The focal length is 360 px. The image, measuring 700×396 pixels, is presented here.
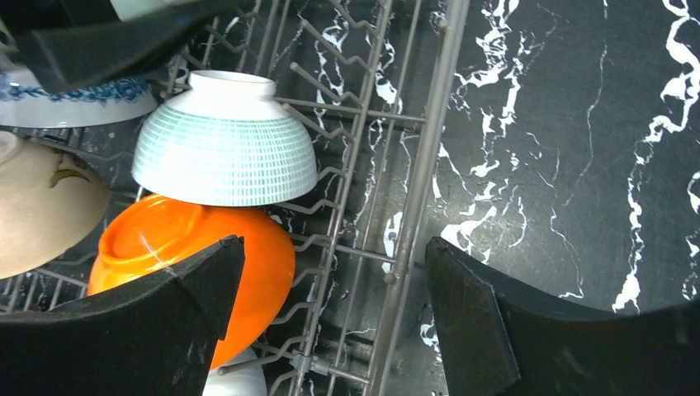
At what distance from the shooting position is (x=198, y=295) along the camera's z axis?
0.104 m

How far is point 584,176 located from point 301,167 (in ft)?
0.721

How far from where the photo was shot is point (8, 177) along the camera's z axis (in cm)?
23.2

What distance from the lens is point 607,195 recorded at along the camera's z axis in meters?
0.269

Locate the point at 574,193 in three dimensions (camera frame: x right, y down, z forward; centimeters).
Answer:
(17.3, -0.6, 27.4)

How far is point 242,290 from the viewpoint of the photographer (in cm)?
17.7

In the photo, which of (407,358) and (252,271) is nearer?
(252,271)

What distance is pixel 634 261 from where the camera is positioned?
26.1 cm

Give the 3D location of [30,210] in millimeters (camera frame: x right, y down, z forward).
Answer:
(-214, 6, 237)

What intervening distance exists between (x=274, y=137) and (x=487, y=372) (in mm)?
153

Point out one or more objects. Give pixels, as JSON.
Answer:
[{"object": "blue-patterned white bowl", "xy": [75, 99]}]

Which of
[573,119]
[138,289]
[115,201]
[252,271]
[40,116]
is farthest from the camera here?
[115,201]

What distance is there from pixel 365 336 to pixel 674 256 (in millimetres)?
238

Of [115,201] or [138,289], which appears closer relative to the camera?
[138,289]

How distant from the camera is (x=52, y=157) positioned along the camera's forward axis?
0.836ft

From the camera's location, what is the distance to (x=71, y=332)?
0.057 metres

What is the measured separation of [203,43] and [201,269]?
325mm

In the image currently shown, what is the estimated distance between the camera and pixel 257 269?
0.606 ft
